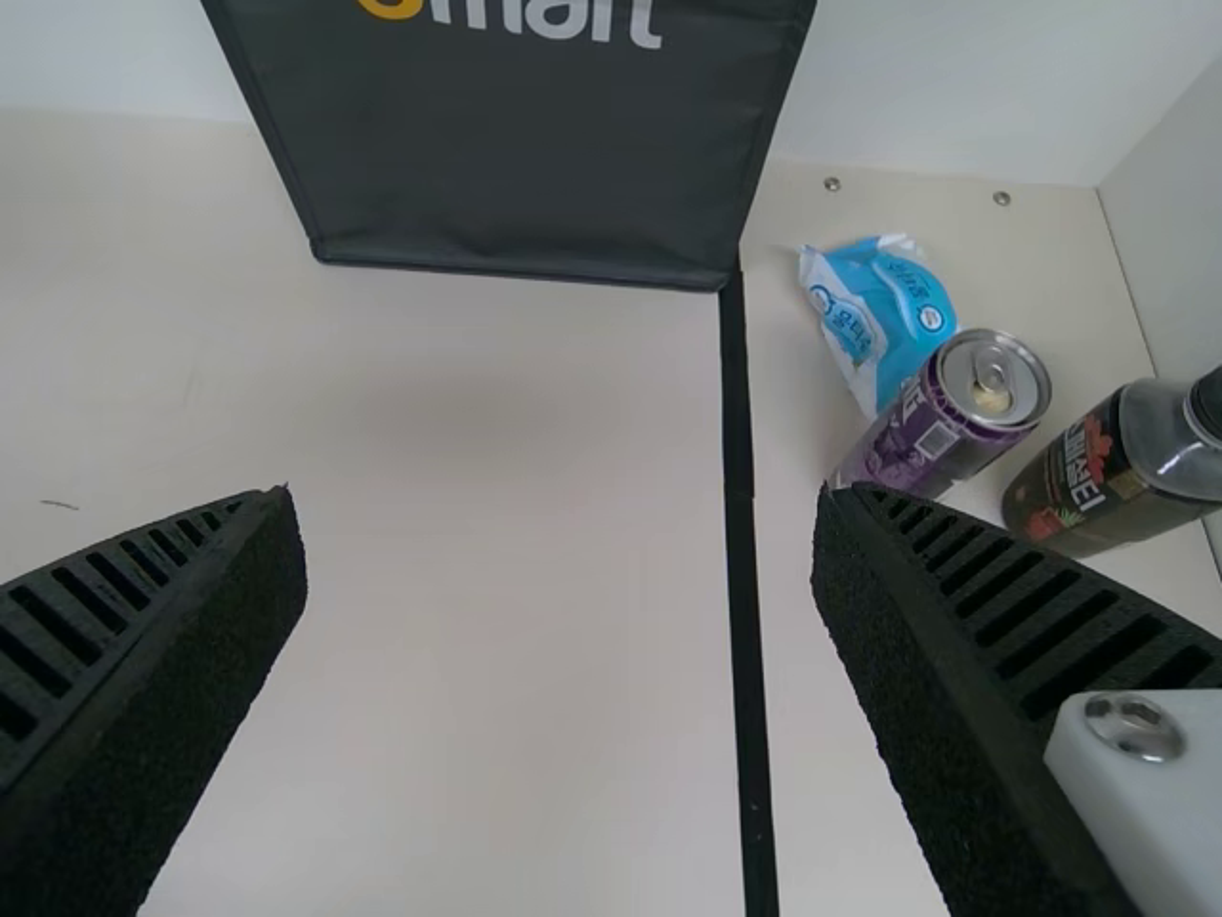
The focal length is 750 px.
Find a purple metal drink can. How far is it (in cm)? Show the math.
Pixel: (978, 396)
Endpoints: (901, 390), (983, 467)
Size in pixels = sqrt((983 - 901)^2 + (467 - 390)^2) = 112 px
True size: about 5.3 cm
Depth = focal length * true size / size in pixels = 750 * 5.3 / 112 = 35.5 cm
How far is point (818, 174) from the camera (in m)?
0.593
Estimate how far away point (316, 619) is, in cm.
42.3
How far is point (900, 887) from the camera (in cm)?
38.7
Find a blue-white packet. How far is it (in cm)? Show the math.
Pixel: (888, 314)
Endpoints: (827, 338), (938, 282)
Size in pixels = sqrt((938 - 827)^2 + (338 - 282)^2) = 124 px
True size: about 7.8 cm
Depth = focal length * true size / size in pixels = 750 * 7.8 / 124 = 47.2 cm
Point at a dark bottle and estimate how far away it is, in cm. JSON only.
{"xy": [1131, 472], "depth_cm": 36.9}
